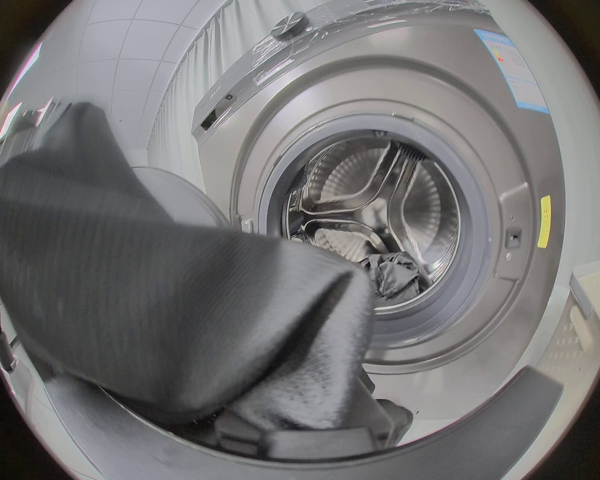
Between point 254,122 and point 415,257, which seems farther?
point 415,257

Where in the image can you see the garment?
[188, 301]

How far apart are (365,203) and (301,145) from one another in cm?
30.7

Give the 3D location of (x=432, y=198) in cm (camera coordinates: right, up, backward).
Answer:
(34.9, 10.8, -35.3)

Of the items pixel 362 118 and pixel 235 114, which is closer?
pixel 362 118

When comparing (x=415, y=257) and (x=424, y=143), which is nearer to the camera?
(x=424, y=143)

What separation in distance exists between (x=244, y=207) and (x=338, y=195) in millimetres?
307

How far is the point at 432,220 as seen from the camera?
36.6 cm

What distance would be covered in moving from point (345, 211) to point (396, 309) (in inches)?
12.24

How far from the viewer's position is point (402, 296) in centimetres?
26.8

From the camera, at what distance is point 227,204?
0.987 ft

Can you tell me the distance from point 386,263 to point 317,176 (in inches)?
13.71

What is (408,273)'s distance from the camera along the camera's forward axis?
27.9cm

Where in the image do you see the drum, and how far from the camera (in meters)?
(375, 207), 0.427 meters

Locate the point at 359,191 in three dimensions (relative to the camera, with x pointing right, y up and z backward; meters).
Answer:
(0.168, 0.136, -0.440)

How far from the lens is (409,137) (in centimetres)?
12.9

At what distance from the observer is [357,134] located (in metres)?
0.16

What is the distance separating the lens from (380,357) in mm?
218

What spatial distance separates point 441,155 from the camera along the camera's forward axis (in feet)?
0.39
